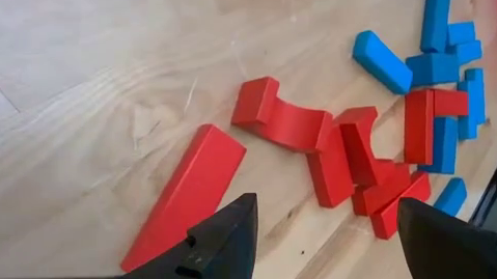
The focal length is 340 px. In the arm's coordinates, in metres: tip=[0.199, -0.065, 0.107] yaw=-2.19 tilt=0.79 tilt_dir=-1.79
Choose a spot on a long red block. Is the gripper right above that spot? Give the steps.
Long red block: at (189, 194)
Going straight down, the gripper lands at: (187, 181)
Gap right in the image ~ 0.000 m
Gap up in the image ~ -0.007 m
Image right, in the arm's axes = (cos(yaw), sin(yaw)) = (cos(-2.19), sin(-2.19)) = (-0.580, -0.814)
Image up, in the arm's axes = (-sin(yaw), cos(yaw)) = (0.814, -0.580)
Move = gap right * image right + gap up * image up = 0.000 * (-0.580, -0.814) + (-0.007) * (0.814, -0.580) = (-0.006, 0.004) m
Goal = tip + move = (0.199, -0.065) + (-0.006, 0.004) = (0.193, -0.061) m
Distance to move = sqrt((-0.006)**2 + 0.004**2) = 0.007 m
Lined up (within 0.02 m)? 0.007 < 0.02, so yes
